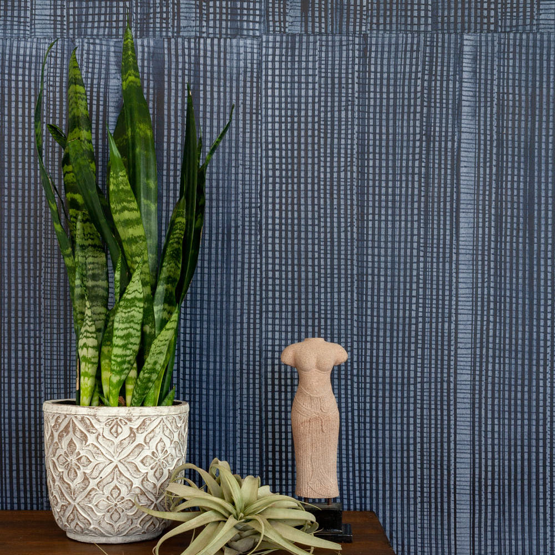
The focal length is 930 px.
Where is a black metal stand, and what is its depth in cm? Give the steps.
Location: (331, 522)
Edge pixels: (316, 502), (347, 543)
Apparent span = √((347 − 316)² + (543 − 502)²) = 51 px
True span ≈ 7.2 cm
Distance = focal length × true span / apparent span = 930 × 7.2 / 51 = 131.3 cm
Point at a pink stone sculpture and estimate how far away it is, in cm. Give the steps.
Location: (314, 416)
Edge pixels: (313, 337), (317, 498)
Apparent span = √((317 − 313)² + (498 − 337)²) = 161 px
True span ≈ 22.9 cm
Distance = focal length × true span / apparent span = 930 × 22.9 / 161 = 132.3 cm
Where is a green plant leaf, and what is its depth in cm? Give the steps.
Location: (141, 147)
Edge pixels: (127, 25), (154, 281)
Apparent span = √((154 − 127)² + (281 − 25)²) = 257 px
True span ≈ 37.5 cm
Distance = focal length × true span / apparent span = 930 × 37.5 / 257 = 135.7 cm
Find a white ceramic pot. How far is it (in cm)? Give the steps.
Location: (111, 467)
Edge pixels: (67, 534), (176, 401)
Apparent span = √((176 − 67)² + (534 − 401)²) = 172 px
True span ≈ 23.8 cm
Distance = focal length × true span / apparent span = 930 × 23.8 / 172 = 128.7 cm
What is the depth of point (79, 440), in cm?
129.0
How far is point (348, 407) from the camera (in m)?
1.544
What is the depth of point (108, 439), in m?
1.286
